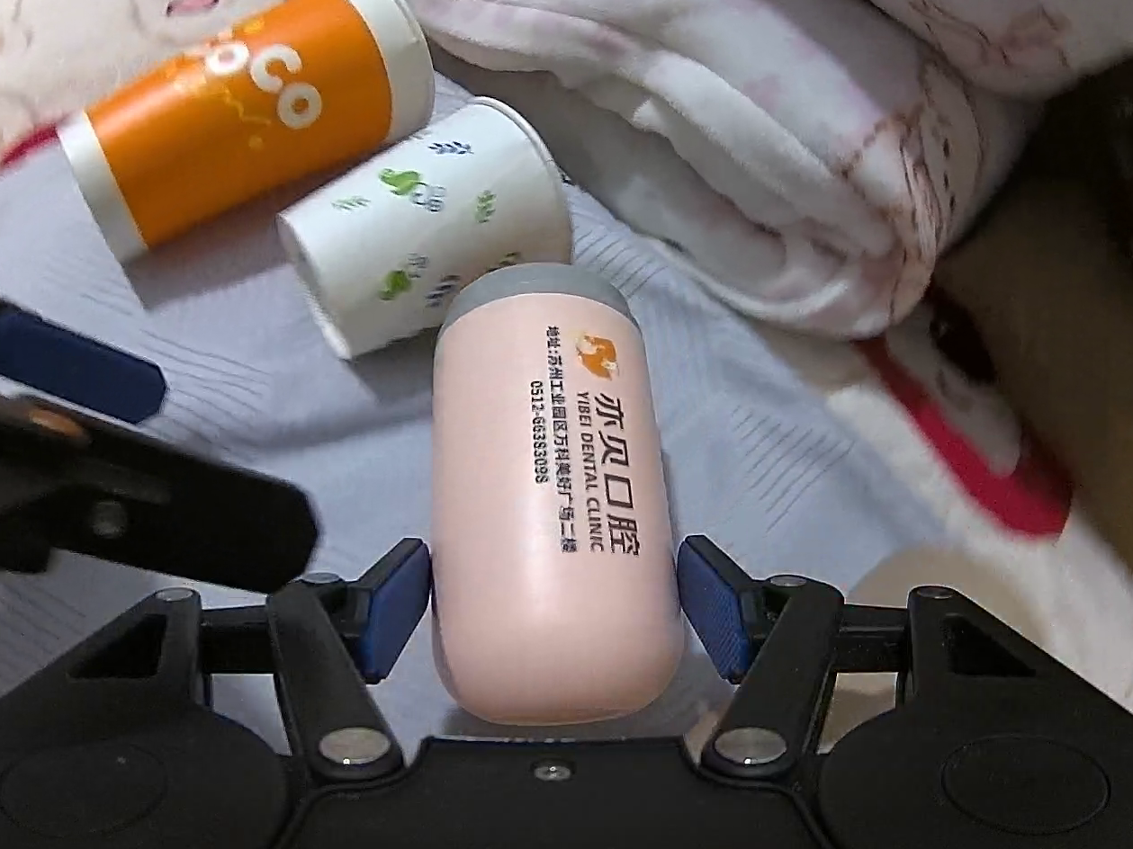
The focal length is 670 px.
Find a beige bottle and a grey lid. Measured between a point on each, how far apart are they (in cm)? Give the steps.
Beige bottle: pixel (558, 615), depth ≈ 11.6 cm
Grey lid: pixel (523, 278), depth ≈ 15.6 cm
Offset in the image plane ≈ 6.8 cm
Depth offset = 15.6 - 11.6 = 4.0 cm
Distance = √(offset in the image plane² + depth offset²) = √(6.8² + 4.0²) = 7.9 cm
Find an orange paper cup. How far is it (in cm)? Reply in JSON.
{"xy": [323, 79], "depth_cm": 20.9}
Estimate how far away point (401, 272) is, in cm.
18.9
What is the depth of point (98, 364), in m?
0.152
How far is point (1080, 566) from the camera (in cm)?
27.4
